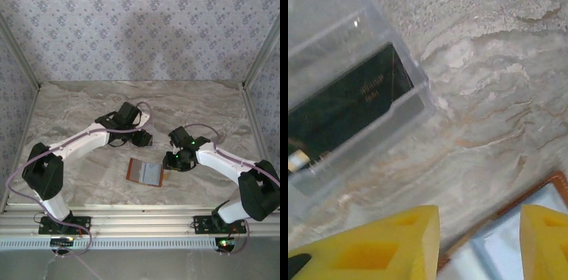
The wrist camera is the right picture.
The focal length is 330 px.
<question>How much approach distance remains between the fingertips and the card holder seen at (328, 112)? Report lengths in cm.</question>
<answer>8 centimeters</answer>
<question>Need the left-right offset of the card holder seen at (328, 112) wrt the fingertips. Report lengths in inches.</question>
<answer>Left 3 inches</answer>
